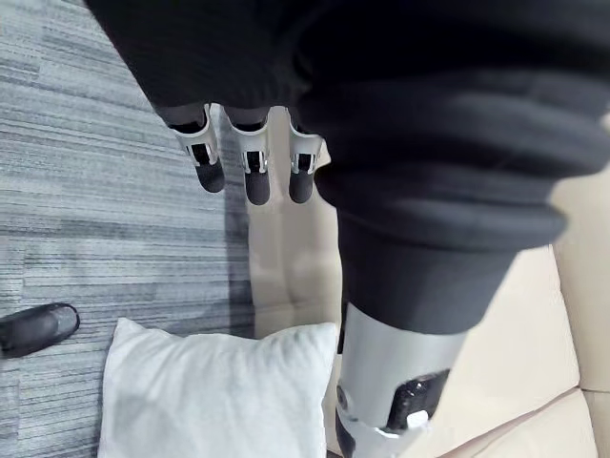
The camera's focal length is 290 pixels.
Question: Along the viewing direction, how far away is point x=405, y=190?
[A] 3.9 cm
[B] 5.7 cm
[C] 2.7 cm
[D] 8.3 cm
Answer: B

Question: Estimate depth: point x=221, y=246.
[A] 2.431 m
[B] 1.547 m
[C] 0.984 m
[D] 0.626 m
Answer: D

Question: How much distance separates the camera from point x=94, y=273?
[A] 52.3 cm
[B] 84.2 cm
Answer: A

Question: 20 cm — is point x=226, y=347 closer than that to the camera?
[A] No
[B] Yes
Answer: A

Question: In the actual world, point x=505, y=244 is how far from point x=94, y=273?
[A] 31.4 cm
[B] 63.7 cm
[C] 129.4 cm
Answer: B

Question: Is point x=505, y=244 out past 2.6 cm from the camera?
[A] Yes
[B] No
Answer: A

